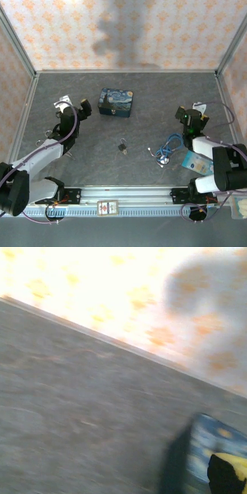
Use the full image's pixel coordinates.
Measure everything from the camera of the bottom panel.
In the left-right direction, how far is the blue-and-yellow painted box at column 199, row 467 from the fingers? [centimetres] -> right by 10.6 cm
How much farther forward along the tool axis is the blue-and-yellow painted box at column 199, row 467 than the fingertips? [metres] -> 0.101 m
